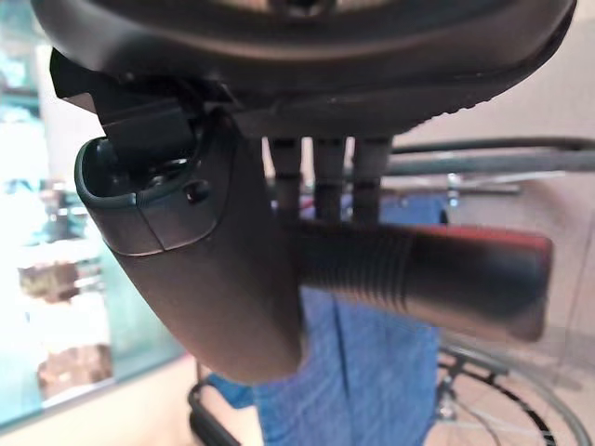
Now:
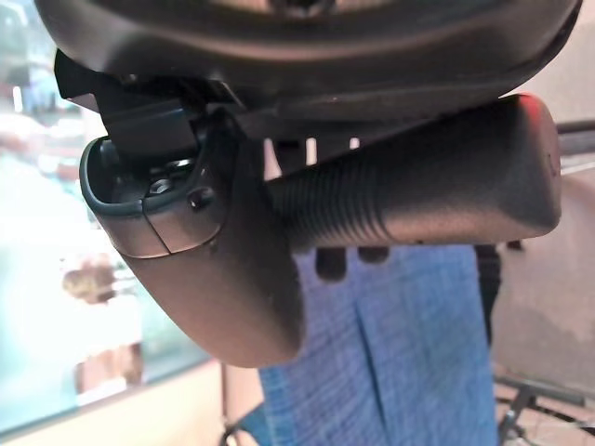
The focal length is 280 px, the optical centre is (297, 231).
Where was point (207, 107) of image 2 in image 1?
on the gripper
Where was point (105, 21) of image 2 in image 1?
on the gripper
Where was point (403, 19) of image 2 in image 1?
on the gripper
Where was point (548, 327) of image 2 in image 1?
hidden
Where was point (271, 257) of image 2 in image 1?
on the gripper
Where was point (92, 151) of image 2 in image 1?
on the gripper
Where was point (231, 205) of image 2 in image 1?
on the gripper
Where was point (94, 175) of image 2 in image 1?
on the gripper
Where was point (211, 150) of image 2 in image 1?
on the gripper
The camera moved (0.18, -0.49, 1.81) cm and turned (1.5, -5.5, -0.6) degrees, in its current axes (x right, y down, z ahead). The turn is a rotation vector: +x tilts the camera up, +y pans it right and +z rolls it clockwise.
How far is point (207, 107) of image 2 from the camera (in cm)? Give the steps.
In image 1: it moves with the camera, so can't triangulate
Depth by eye ≈ 6.3 cm
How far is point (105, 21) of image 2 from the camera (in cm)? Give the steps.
In image 1: it moves with the camera, so can't triangulate
Depth by eye ≈ 3.8 cm
